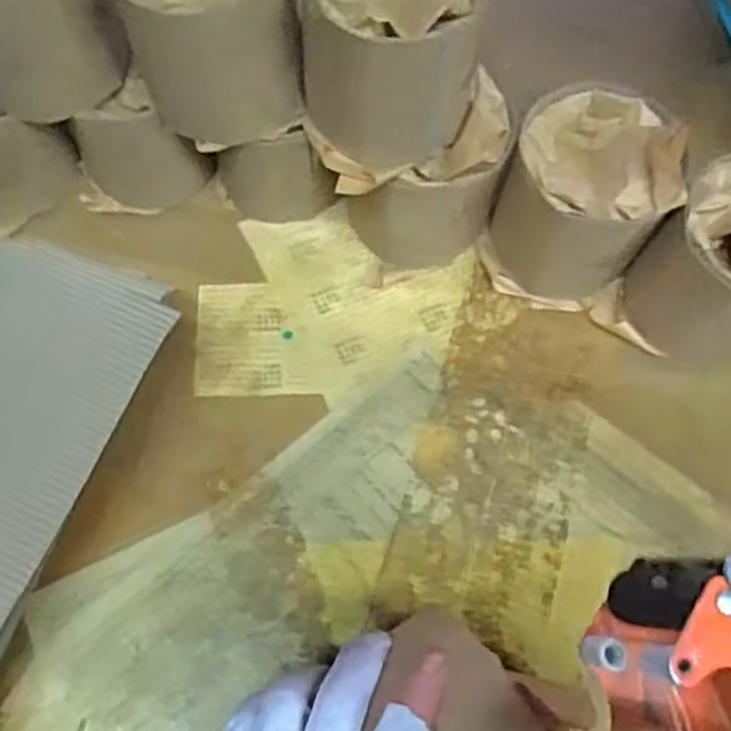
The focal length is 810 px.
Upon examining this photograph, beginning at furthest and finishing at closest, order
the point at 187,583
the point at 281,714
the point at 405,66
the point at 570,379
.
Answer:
the point at 570,379 > the point at 187,583 > the point at 405,66 > the point at 281,714

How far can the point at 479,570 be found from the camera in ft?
1.574

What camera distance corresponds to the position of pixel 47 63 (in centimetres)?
45.3

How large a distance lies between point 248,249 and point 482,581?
0.266 meters

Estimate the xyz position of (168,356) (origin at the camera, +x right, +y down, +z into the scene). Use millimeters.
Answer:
(-128, -6, 521)

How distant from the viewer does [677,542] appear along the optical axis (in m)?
0.492

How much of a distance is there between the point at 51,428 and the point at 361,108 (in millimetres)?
247

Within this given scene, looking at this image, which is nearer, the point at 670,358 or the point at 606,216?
the point at 606,216

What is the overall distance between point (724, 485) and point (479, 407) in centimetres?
15.5

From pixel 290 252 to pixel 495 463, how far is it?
19.7 centimetres

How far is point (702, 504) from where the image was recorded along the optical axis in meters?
0.507

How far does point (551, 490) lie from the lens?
1.643 feet

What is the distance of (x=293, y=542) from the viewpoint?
0.479 metres

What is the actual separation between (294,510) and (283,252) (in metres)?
0.180

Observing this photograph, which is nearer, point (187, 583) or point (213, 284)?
point (187, 583)

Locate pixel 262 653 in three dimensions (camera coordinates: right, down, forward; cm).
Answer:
(-5.8, 16.1, 45.4)

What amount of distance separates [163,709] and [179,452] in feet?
0.478

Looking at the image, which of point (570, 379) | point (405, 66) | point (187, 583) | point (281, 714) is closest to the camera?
point (281, 714)

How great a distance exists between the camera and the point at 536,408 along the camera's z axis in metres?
0.518

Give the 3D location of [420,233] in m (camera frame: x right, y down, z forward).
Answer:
(0.034, -0.083, 0.516)

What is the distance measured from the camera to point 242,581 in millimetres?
468

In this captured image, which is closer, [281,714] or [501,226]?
[281,714]

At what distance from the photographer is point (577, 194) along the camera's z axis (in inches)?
18.90
